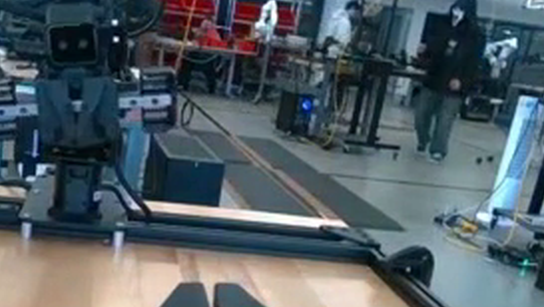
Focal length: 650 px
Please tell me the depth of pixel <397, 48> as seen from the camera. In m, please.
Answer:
5.40 m.
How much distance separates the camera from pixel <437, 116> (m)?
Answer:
5.32 m.
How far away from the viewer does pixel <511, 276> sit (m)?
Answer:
4.08 m.
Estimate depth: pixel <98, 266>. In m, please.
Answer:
0.66 m.
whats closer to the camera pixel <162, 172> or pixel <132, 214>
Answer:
Pixel <132, 214>.
